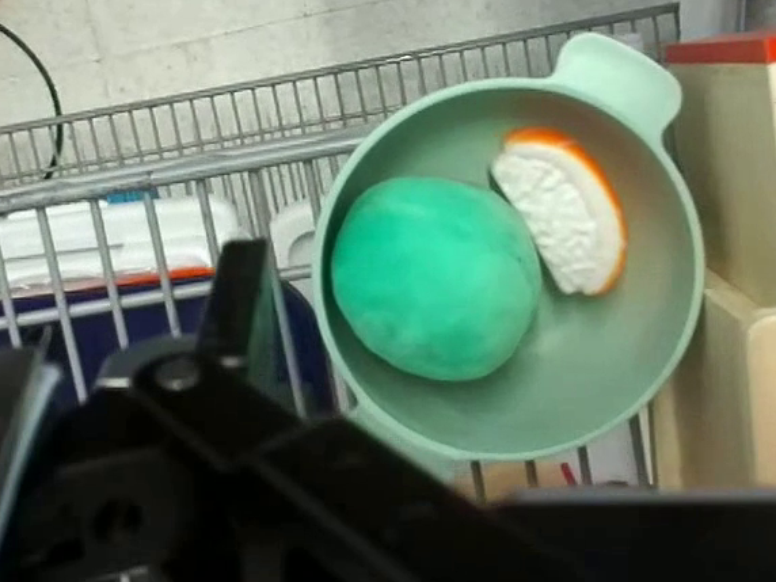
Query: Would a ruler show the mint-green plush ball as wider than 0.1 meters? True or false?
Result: false
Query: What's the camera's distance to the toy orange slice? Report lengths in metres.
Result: 0.315
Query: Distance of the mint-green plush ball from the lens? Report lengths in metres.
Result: 0.287
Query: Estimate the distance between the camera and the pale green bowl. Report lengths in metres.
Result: 0.307
